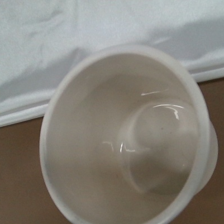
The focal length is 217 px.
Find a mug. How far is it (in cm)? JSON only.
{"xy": [126, 140], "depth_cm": 19.1}
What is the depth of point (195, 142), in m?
0.172
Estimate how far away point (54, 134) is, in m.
0.129
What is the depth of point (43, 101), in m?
0.270
